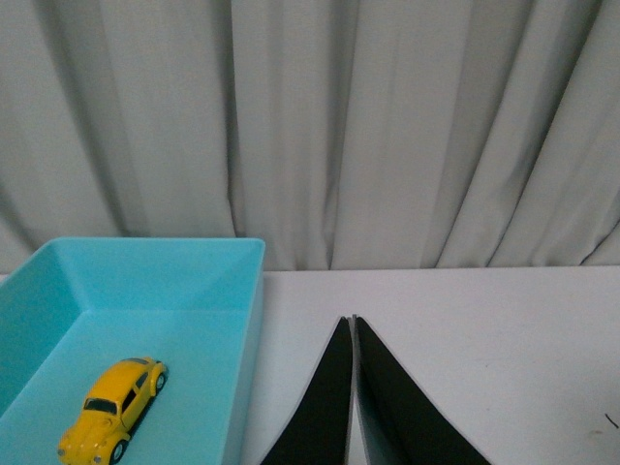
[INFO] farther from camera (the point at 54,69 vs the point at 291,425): the point at 54,69
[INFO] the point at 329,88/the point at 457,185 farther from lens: the point at 457,185
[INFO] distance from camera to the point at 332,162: 17.8 inches
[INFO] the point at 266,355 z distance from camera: 16.2 inches
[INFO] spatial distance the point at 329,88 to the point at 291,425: 15.1 inches
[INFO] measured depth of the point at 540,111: 16.7 inches
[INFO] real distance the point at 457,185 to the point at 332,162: 6.2 inches
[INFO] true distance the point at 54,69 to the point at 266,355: 13.9 inches
